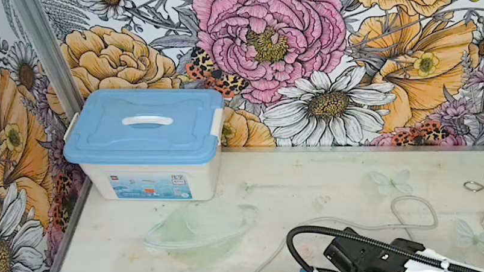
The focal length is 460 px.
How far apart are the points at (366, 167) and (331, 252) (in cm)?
52.2
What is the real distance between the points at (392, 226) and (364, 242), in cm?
49.8
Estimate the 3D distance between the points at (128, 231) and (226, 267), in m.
0.26
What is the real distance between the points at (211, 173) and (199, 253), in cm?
18.2
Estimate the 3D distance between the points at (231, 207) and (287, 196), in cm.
14.1
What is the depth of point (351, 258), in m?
0.71
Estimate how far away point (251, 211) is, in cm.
111.6
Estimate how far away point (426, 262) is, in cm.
58.8
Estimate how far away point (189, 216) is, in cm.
110.0
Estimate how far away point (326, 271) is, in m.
0.76
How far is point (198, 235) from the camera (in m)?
1.06
